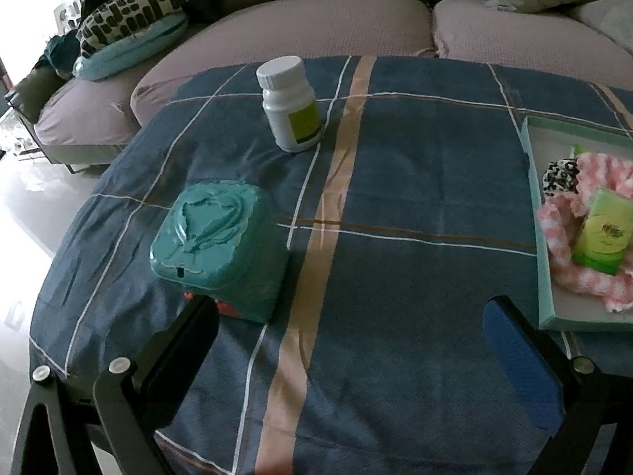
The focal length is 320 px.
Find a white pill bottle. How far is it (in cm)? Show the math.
Location: (291, 106)
Endpoints: (264, 113), (315, 96)
Size in the image = √((315 - 264)² + (113 - 96)²) = 54 px
Real size ≈ 5.7 cm
Depth = focal length × real size / size in the image = 320 × 5.7 / 54 = 33.8 cm
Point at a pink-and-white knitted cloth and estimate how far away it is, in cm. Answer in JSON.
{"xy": [604, 281], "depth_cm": 19.0}
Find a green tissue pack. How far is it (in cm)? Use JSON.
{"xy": [606, 232], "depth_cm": 18.8}
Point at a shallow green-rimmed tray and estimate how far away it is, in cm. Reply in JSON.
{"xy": [542, 260], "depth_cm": 21.4}
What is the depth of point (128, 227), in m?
0.297
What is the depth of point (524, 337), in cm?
7.4
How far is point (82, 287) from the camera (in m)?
0.248
